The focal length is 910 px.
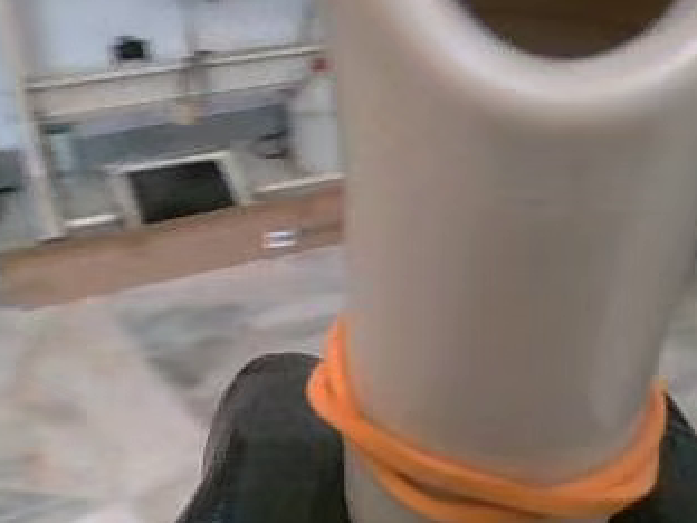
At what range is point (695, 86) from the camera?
0.061 m

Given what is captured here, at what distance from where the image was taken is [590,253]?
0.208 ft

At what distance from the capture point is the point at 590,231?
0.063m

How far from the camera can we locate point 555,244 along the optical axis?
0.207 feet

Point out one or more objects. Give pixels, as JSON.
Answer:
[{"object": "beige broom handle", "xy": [492, 253]}, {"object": "orange rubber band", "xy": [488, 477]}]

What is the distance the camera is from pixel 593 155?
0.201 feet

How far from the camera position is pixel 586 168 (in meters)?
0.062

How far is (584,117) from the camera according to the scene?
60 millimetres

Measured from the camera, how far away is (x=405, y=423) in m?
0.060
